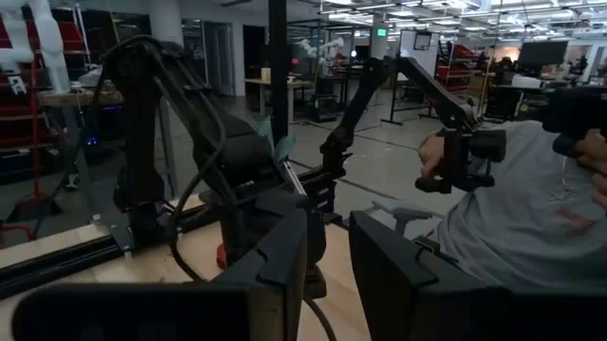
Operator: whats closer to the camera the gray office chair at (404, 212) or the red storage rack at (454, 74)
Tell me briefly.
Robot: Should be the gray office chair.
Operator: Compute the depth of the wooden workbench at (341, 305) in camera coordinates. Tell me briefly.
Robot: The camera is 0.505 meters from the wooden workbench at (341, 305).
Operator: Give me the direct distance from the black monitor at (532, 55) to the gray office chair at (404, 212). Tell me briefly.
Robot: I get 4.306 meters.
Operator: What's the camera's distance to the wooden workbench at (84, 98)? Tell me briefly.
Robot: It's about 1.893 meters away.
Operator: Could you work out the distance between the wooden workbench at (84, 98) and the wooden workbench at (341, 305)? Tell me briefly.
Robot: Roughly 2.111 meters.
